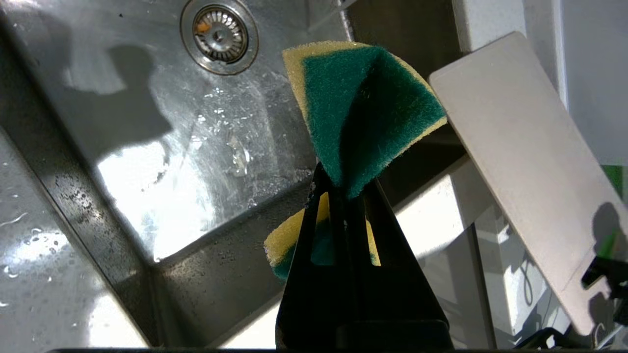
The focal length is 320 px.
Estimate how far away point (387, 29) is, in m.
0.530
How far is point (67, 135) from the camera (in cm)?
38.0
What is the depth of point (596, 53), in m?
0.464
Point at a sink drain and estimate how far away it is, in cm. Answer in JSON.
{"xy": [219, 31], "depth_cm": 47.2}
